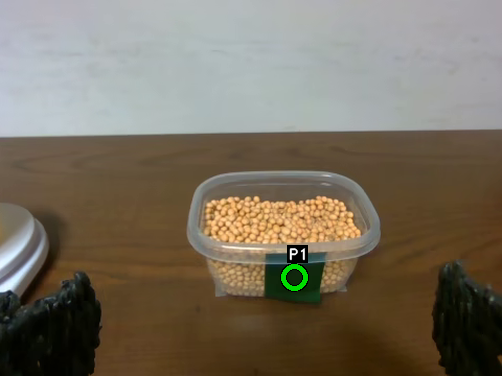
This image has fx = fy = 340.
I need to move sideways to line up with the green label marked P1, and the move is 2.8 cm right.
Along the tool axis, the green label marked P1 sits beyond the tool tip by 14.3 cm.
